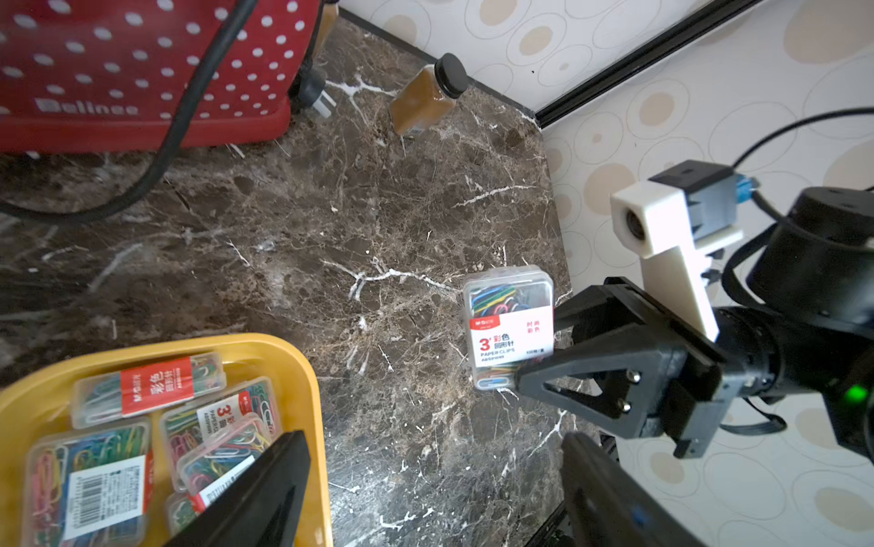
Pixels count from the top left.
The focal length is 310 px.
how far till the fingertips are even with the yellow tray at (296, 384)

0.117m

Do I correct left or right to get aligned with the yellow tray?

left

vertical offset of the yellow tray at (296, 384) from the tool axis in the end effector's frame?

down: 0.095m

